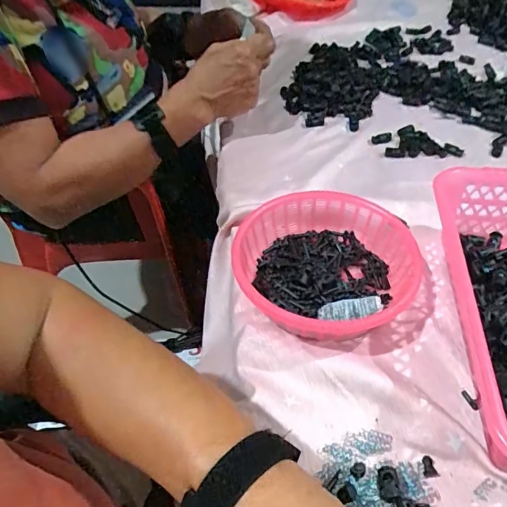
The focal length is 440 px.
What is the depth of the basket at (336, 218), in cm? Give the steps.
Opposite edges: (231, 265), (423, 265)
Actual size ≈ 18.5 cm
Size in pixels = 423 - 231 = 192 px
Depth = focal length · actual size / size in pixels = 440 · 18.5 / 192 = 42.4 cm
